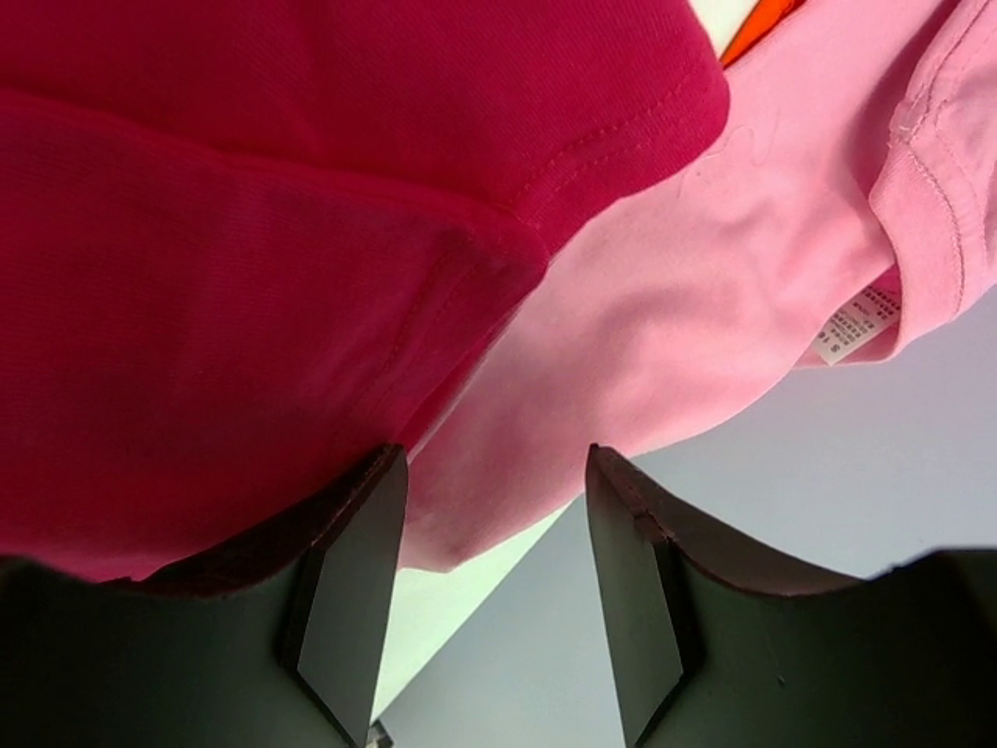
Operator question: is the pink t-shirt seen at [282, 211] to the gripper's left in this view?
Answer: Yes
Along the viewing direction, how far away is the pink t-shirt seen at [282, 211]? Reply in plain English.
Answer: Around 3.7 in.
